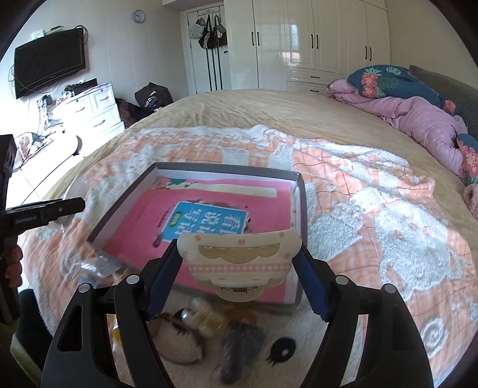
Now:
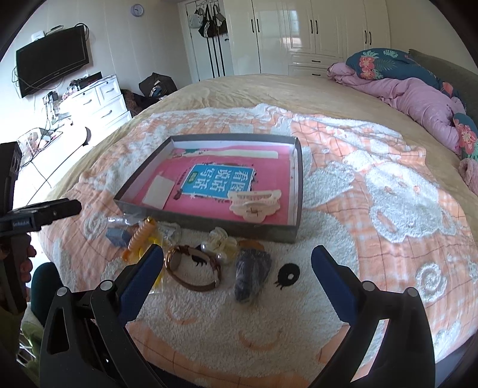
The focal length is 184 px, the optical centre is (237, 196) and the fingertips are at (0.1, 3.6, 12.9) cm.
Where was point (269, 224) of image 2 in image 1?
[263, 302]
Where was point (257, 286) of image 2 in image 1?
[246, 371]
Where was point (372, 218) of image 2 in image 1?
[382, 276]
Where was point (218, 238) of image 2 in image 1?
[201, 312]
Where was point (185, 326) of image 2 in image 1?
out of view
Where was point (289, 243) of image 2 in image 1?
[286, 314]
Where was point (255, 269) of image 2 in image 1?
[244, 351]
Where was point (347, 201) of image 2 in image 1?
[356, 256]
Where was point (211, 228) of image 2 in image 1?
[195, 295]
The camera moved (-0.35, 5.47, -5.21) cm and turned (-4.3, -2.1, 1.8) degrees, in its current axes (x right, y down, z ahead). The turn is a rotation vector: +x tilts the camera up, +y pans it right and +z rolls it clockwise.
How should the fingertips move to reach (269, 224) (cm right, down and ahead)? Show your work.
Match in image 1: (263, 302)
Lens distortion: too large to triangulate
Estimated depth ≈ 20.9 cm
Right of the camera = (x - centre x) * depth / focal length = (269 - 237) * 20.9 / 184 = 3.6 cm
Down from the camera = (y - centre y) * depth / focal length = (224 - 196) * 20.9 / 184 = 3.2 cm
From the fingertips = (right, down, depth) - fingertips = (3.6, 3.2, 20.9) - (0.1, 3.6, 12.9) = (3.5, -0.4, 8.0) cm
If I closed now, would that point be between the fingertips? no
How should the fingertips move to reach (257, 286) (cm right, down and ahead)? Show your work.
Match in image 1: (246, 371)
Lens distortion: too large to triangulate
Estimated depth ≈ 17.1 cm
Right of the camera ≈ 2.0 cm
Down from the camera ≈ 9.2 cm
From the fingertips = (right, down, depth) - fingertips = (2.0, 9.2, 17.1) - (0.1, 3.6, 12.9) = (1.9, 5.6, 4.2) cm
If I closed now, would that point be between the fingertips? no
